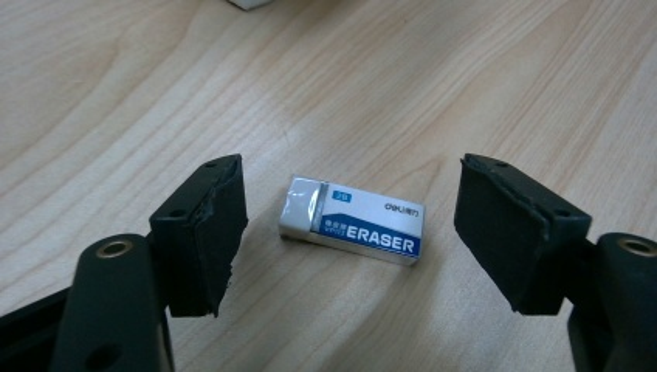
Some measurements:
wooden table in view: Yes.
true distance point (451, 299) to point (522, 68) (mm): 110
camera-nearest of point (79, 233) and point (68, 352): point (68, 352)
